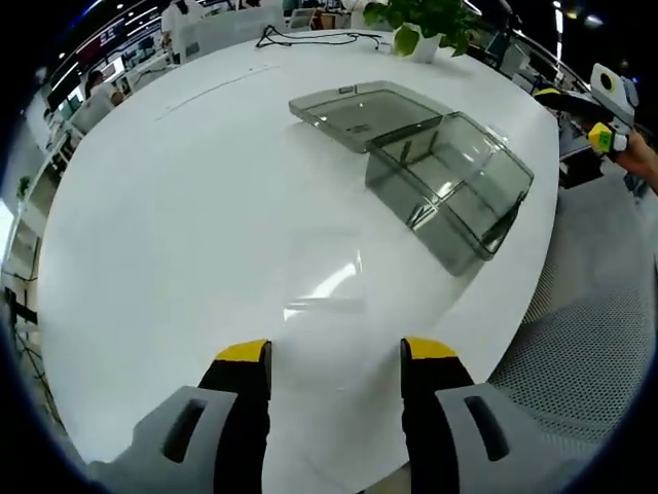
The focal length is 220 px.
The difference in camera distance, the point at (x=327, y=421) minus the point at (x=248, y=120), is -12.5 cm.
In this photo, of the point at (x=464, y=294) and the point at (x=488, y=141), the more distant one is the point at (x=488, y=141).
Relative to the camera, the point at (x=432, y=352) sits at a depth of 8.8 cm.
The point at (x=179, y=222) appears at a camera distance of 15.9 cm.
